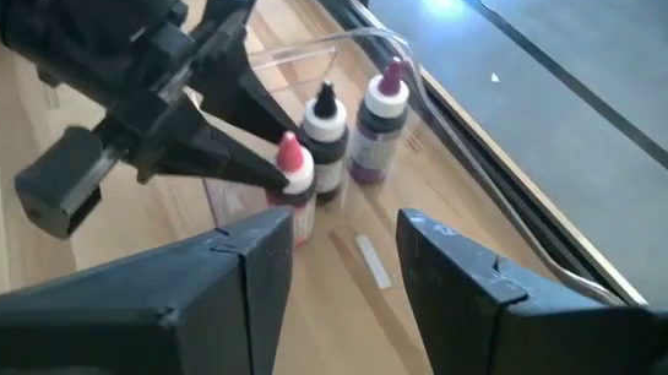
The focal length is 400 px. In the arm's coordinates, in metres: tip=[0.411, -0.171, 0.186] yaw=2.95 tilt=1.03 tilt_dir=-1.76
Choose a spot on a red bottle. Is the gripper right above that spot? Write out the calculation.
Red bottle: pixel (296, 184)
Where the gripper would land: (330, 364)
Offset right in the image ≈ -0.021 m
Offset up in the image ≈ 0.073 m
Image right, in the arm's axes = (cos(yaw), sin(yaw)) = (cos(2.95), sin(2.95)) = (-0.982, 0.190)
Image up, in the arm's axes = (-sin(yaw), cos(yaw)) = (-0.190, -0.982)
Move = offset right × image right + offset up × image up = -0.021 × (-0.982, 0.190) + 0.073 × (-0.190, -0.982) = (0.007, -0.076) m
Target = tip + move = (0.411, -0.171) + (0.007, -0.076) = (0.418, -0.247) m
Distance to move = √(0.007² + (-0.076)²) = 0.076 m
Lined up (within 0.02 m)? 0.076 ≥ 0.02, so no
